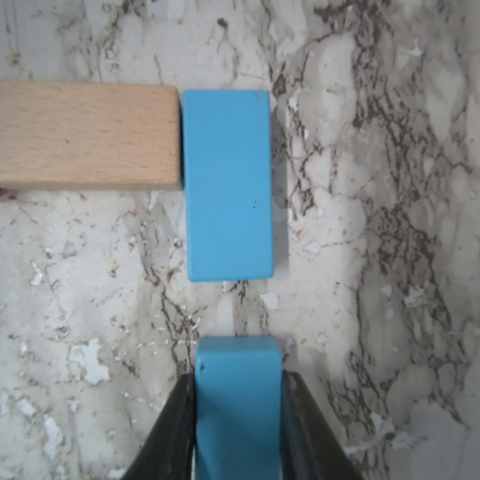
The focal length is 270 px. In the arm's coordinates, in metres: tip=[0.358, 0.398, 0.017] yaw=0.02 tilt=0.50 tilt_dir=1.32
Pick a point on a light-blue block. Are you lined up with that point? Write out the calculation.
Light-blue block: at (237, 374)
Where the gripper would land: (234, 391)
Offset right in the image: about 0.000 m
Offset up in the image: about 0.010 m
Image right, in the arm's axes = (cos(yaw), sin(yaw)) = (cos(0.02), sin(0.02)) = (1.000, 0.020)
Image up, in the arm's axes = (-sin(yaw), cos(yaw)) = (-0.020, 1.000)
Move = offset right * image right + offset up * image up = 0.000 * (1.000, 0.020) + 0.010 * (-0.020, 1.000) = (0.000, 0.010) m
Goal = tip + move = (0.358, 0.398) + (0.000, 0.010) = (0.358, 0.408) m
Length of the move = sqrt(0.000^2 + 0.010^2) = 0.010 m
Lined up (within 0.02 m)? 0.010 < 0.02, so yes
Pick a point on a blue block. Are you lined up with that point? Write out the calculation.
Blue block: at (227, 119)
Where the gripper would land: (234, 391)
Offset right in the image: about -0.004 m
Offset up in the image: about 0.087 m
Image right, in the arm's axes = (cos(yaw), sin(yaw)) = (cos(0.02), sin(0.02)) = (1.000, 0.020)
Image up, in the arm's axes = (-sin(yaw), cos(yaw)) = (-0.020, 1.000)
Move = offset right * image right + offset up * image up = -0.004 * (1.000, 0.020) + 0.087 * (-0.020, 1.000) = (-0.006, 0.087) m
Goal = tip + move = (0.358, 0.398) + (-0.006, 0.087) = (0.352, 0.485) m
Length of the move = sqrt((-0.006)^2 + 0.087^2) = 0.087 m
Lined up (within 0.02 m)? 0.087 >= 0.02, so no
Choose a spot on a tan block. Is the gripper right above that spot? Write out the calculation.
Tan block: at (61, 135)
Where the gripper would land: (234, 391)
Offset right in the image: about -0.054 m
Offset up in the image: about 0.079 m
Image right, in the arm's axes = (cos(yaw), sin(yaw)) = (cos(0.02), sin(0.02)) = (1.000, 0.020)
Image up, in the arm's axes = (-sin(yaw), cos(yaw)) = (-0.020, 1.000)
Move = offset right * image right + offset up * image up = -0.054 * (1.000, 0.020) + 0.079 * (-0.020, 1.000) = (-0.056, 0.078) m
Goal = tip + move = (0.358, 0.398) + (-0.056, 0.078) = (0.302, 0.476) m
Length of the move = sqrt((-0.056)^2 + 0.078^2) = 0.096 m
Lined up (within 0.02 m)? 0.096 >= 0.02, so no
